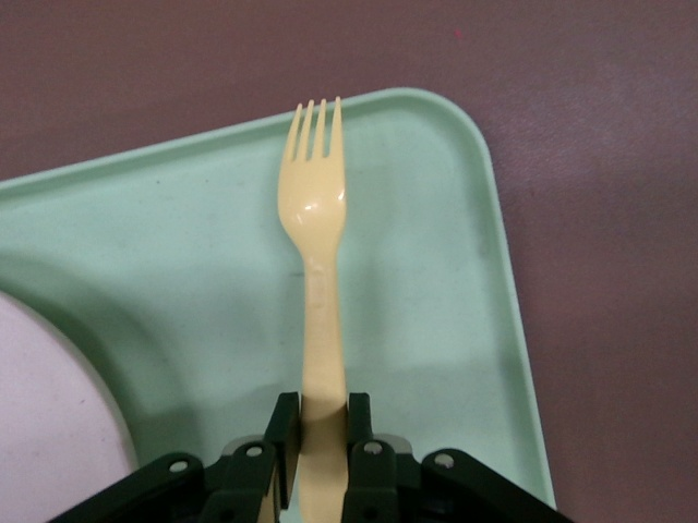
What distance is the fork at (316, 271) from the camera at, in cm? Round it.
15 centimeters
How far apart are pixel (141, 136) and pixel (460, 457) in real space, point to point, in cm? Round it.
17 centimeters
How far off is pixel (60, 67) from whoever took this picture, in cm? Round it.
18 centimeters
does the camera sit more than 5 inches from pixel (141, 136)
yes
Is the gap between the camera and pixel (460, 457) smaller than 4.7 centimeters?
no
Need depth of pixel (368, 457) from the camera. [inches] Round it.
4 inches
